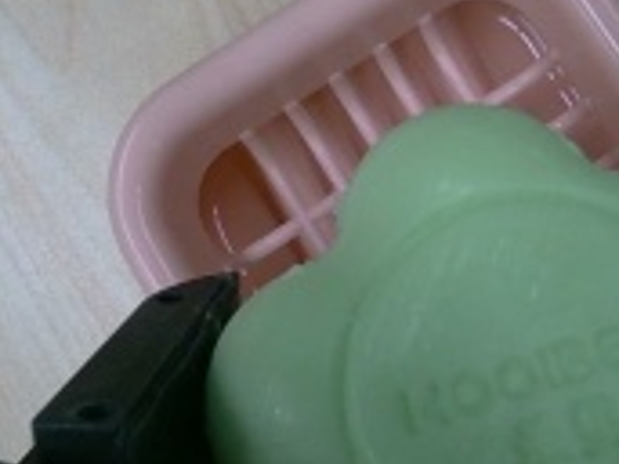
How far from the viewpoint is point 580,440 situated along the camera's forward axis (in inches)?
2.55

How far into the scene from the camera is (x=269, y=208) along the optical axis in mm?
139

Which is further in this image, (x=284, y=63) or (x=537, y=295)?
(x=284, y=63)

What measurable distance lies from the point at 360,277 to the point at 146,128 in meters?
0.063

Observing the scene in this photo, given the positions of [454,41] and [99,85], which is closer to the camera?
[454,41]

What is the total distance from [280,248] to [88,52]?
61mm

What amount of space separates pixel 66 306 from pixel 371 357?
0.106 metres

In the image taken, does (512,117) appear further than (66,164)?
No

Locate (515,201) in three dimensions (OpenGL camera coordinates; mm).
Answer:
(19, 3, -70)

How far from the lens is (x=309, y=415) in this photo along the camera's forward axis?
2.82 inches

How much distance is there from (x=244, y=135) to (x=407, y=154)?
0.061m

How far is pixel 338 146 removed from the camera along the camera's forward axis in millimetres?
136

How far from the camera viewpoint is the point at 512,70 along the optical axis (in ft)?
0.431

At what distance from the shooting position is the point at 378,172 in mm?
76

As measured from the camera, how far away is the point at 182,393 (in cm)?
7.8

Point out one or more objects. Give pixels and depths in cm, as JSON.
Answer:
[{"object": "green soap", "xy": [519, 433], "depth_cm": 6.6}, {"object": "pink dish", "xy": [175, 139], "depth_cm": 12.5}]

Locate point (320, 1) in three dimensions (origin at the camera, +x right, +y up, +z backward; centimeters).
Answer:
(0.2, 3.5, -12.1)

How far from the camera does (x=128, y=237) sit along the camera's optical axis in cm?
12.6
